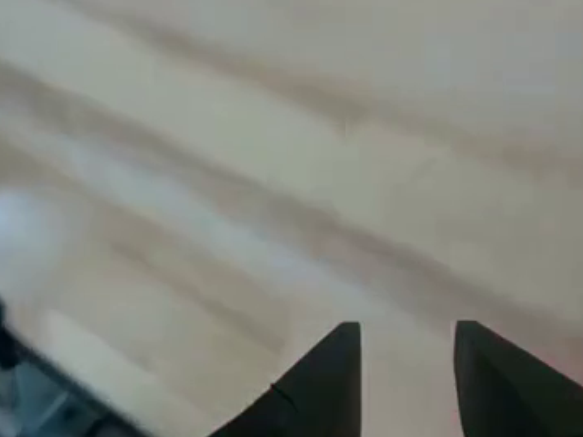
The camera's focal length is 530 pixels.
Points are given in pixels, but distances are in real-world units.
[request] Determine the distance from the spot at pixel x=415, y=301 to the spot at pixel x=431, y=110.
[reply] around 7.3 cm
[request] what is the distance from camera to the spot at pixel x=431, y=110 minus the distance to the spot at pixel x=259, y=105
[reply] around -4.1 cm
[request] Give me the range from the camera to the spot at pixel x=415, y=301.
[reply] around 20.3 cm
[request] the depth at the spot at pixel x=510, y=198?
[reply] around 17.4 cm
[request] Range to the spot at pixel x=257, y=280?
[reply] around 24.7 cm
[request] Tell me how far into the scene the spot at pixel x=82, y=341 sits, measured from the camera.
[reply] around 34.0 cm
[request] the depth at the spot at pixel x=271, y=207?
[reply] around 23.3 cm
